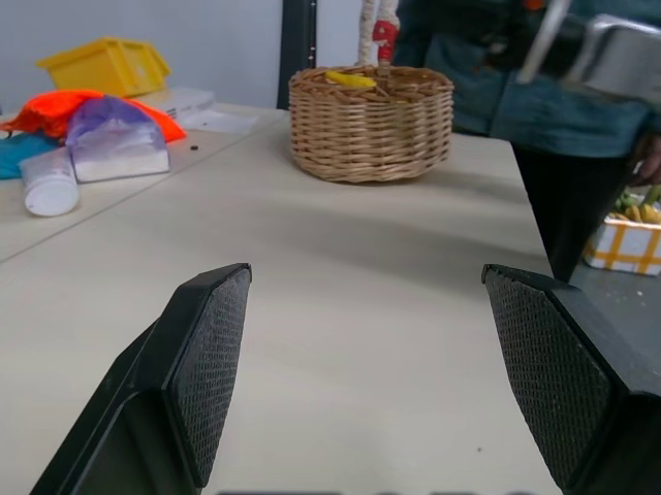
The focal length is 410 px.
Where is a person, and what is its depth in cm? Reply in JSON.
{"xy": [495, 83], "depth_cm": 71.5}
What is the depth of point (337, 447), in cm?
17.5
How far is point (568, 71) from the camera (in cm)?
30.1
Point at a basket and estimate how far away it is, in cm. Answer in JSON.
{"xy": [372, 123], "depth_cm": 42.4}
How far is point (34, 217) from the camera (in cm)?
34.8
